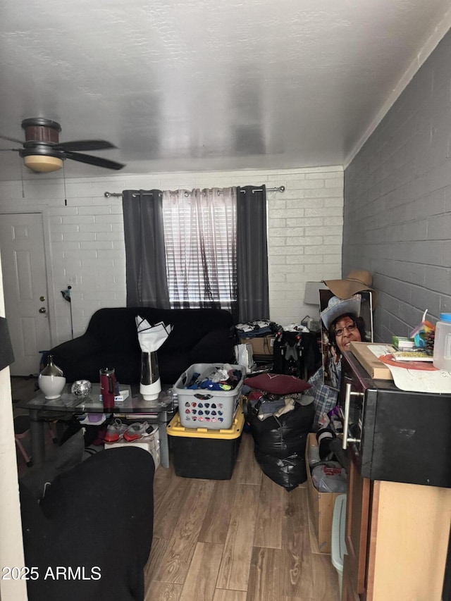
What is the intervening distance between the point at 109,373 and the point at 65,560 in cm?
146

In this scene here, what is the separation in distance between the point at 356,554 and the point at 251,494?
3.81 ft

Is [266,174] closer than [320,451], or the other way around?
[320,451]

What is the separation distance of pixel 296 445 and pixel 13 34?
245cm

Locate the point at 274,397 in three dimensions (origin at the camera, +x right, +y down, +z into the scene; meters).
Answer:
(0.33, 0.66, 2.52)

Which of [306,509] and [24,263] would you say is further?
[24,263]

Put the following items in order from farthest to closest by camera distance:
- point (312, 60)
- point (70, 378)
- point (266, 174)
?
point (266, 174) > point (70, 378) > point (312, 60)

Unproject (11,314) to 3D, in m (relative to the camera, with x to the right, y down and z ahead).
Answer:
(-2.60, 0.17, 4.52)

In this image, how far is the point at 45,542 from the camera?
3.56 ft

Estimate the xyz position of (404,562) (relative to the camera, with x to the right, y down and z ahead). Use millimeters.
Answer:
(496, 725, 1030)

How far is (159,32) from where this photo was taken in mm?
1447

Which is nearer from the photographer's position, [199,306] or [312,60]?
[312,60]

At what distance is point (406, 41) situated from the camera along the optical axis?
1553mm

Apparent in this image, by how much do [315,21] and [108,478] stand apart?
6.05ft

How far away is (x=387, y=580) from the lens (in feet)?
3.43

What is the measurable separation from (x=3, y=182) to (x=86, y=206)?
104 centimetres

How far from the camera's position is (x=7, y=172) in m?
3.89

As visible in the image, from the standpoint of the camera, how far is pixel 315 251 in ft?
13.3

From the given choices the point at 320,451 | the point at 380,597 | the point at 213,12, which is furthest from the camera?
the point at 320,451

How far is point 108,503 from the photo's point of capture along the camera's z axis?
125cm

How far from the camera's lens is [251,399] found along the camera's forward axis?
2594 millimetres

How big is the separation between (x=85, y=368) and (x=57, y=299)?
1526 millimetres

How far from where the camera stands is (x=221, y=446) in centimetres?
233
